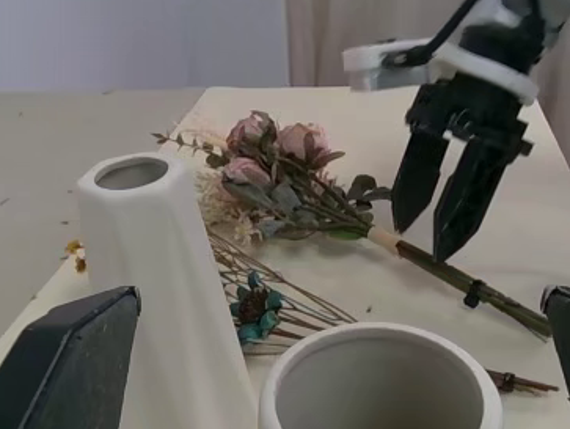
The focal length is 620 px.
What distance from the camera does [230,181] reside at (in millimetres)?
406

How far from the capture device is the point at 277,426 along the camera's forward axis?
0.131 meters

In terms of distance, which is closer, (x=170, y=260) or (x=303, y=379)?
(x=303, y=379)

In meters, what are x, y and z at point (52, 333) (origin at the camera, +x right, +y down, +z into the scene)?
(-0.029, 0.015, 0.075)

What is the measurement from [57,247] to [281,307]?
0.201 m

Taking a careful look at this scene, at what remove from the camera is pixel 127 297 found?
0.096 meters

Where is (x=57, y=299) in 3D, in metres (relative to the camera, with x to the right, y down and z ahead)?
(-0.143, 0.054, 0.384)

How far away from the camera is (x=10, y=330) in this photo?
0.360 meters

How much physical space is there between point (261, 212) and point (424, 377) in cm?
27.9

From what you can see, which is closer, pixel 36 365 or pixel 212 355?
pixel 36 365

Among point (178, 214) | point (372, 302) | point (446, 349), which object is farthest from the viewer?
point (372, 302)

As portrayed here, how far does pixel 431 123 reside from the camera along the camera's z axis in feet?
1.178

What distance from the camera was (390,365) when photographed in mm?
159

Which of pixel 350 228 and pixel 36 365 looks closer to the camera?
pixel 36 365

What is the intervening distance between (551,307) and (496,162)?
0.253 metres

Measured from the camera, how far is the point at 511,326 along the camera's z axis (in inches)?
13.52

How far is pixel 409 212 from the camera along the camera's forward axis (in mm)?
400

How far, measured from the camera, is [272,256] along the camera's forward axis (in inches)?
16.48

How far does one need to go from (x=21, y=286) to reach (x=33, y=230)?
77mm

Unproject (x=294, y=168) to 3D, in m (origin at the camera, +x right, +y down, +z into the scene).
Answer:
(0.006, -0.030, 0.415)

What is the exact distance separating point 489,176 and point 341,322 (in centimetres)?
11.6

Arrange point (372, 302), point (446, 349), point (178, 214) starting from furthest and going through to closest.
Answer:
point (372, 302), point (178, 214), point (446, 349)

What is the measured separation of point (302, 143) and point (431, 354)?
0.928 ft
